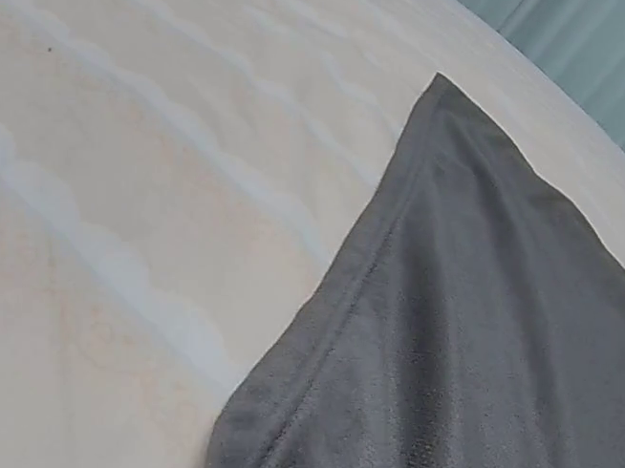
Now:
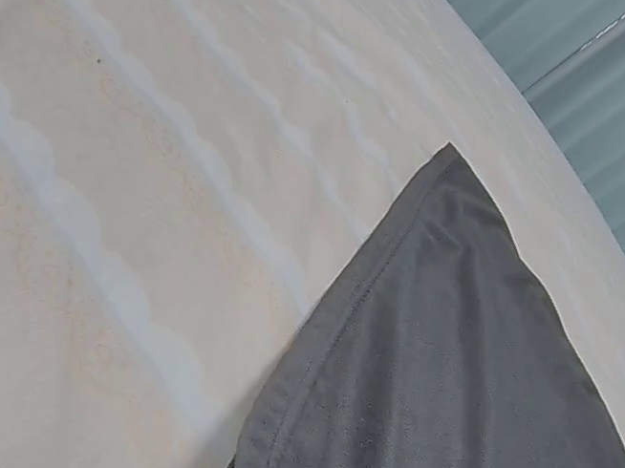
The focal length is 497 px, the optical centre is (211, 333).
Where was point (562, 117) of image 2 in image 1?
[542, 46]
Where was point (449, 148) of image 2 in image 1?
[439, 78]
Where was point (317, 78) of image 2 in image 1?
[285, 36]
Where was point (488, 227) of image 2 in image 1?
[500, 150]
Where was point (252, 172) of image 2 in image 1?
[235, 128]
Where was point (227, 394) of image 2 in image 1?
[255, 355]
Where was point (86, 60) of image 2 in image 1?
[36, 51]
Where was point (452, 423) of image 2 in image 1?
[512, 349]
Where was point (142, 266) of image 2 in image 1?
[132, 234]
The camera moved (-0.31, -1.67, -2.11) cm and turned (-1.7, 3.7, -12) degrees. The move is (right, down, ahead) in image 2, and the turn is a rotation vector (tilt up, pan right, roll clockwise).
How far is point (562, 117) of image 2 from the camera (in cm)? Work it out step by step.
Same point in image 1: (542, 46)
Lens distortion: too large to triangulate
Depth ~ 124.3 cm
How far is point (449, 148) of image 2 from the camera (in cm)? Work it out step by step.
Same point in image 1: (439, 78)
Lens distortion: too large to triangulate
Depth ~ 37.2 cm
